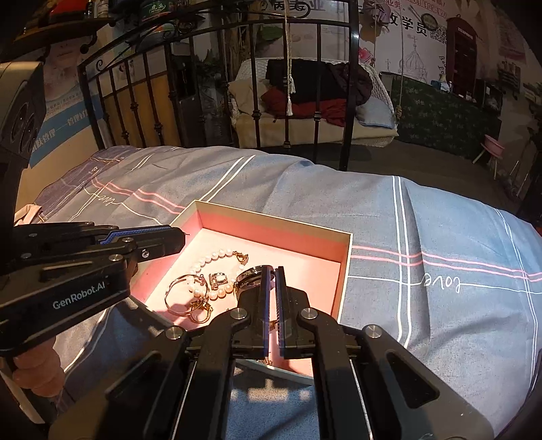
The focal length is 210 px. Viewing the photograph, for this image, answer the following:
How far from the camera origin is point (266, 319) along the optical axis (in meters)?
0.080

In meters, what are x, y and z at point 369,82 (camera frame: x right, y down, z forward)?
(0.738, -1.017, 1.185)

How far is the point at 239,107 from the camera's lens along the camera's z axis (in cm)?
125.8

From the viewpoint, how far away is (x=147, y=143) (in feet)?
2.696

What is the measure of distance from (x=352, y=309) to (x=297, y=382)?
0.305 feet

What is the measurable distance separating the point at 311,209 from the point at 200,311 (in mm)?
205

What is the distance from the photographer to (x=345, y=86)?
1.124 meters

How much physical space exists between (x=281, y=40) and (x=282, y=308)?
2.516 meters

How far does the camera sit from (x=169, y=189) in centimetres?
33.6

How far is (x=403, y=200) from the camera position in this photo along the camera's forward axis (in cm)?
30.3

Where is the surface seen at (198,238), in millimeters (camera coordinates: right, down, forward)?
(-98, 27, 274)

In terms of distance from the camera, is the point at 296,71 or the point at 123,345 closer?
the point at 123,345

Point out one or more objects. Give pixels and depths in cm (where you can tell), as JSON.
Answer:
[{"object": "grey-blue plaid cover", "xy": [423, 237], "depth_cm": 23.8}, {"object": "pearl bracelet", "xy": [210, 261]}, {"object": "gold-strap watch", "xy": [249, 276], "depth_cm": 18.7}, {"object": "gold bangle", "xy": [178, 293]}, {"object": "pink open box", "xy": [271, 220], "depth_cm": 23.2}]

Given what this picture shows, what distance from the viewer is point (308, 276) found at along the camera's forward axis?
0.225m

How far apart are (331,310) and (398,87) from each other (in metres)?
2.247

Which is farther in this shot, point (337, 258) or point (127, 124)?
point (127, 124)

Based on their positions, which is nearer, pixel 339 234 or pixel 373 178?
pixel 339 234

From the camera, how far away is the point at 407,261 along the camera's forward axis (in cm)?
22.3
